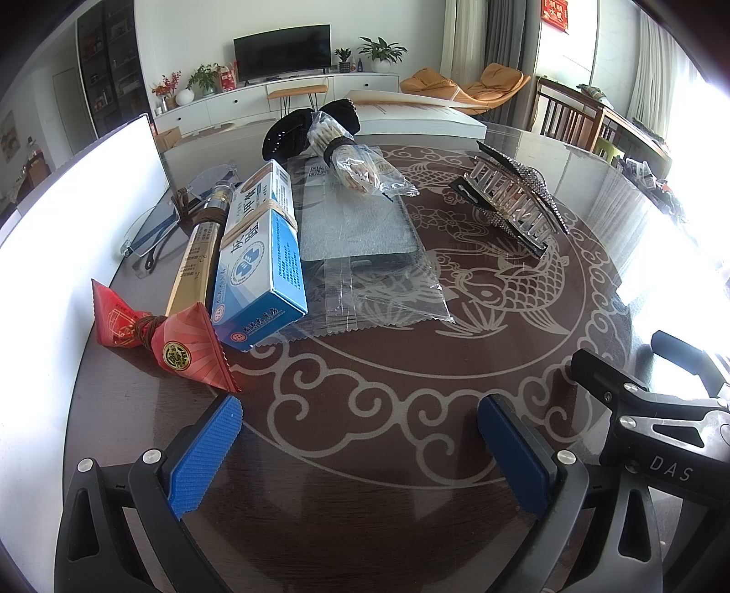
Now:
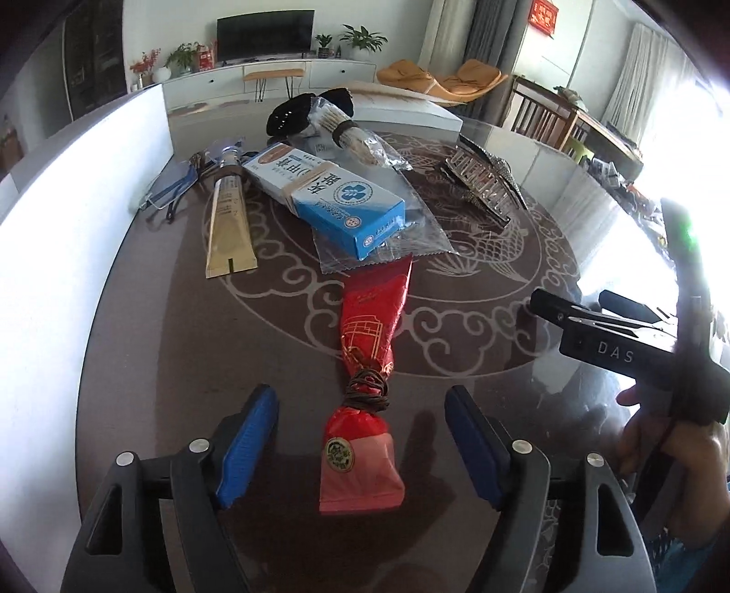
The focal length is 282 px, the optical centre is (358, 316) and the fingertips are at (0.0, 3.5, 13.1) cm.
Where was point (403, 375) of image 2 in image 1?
[388, 487]
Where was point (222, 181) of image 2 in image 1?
[198, 228]
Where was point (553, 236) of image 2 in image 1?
[598, 261]
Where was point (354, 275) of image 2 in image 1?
[337, 345]
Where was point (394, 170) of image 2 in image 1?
[387, 198]
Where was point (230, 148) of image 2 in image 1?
[221, 181]
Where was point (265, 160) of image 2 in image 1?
[244, 189]
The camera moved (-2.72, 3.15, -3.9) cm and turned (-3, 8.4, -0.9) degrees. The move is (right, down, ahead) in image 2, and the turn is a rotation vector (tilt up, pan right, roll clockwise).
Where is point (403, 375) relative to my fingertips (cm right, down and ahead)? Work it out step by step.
Same point in image 1: (388, 487)
Lens distortion: too large to triangulate
Depth ≈ 13.7 cm
Right of the camera = (x - centre x) × depth / focal length = (403 - 358) × 13.7 / 282 = 2.2 cm
Down from the camera = (y - centre y) × depth / focal length = (375 - 316) × 13.7 / 282 = 2.9 cm
Offset = (right, down, depth) - fingertips = (2.2, 2.9, 13.7) - (0.0, 3.5, 13.1) = (2.2, -0.6, 0.6) cm
Between the fingers? maybe
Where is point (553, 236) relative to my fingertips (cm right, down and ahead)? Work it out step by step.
Same point in image 1: (598, 261)
Lens distortion: too large to triangulate
Depth ≈ 24.1 cm
Right of the camera ≈ 21.1 cm
Down from the camera ≈ -8.7 cm
Offset = (right, down, depth) - fingertips = (21.1, -8.7, 24.1) - (0.0, 3.5, 13.1) = (21.1, -12.2, 11.0) cm
Between the fingers? no
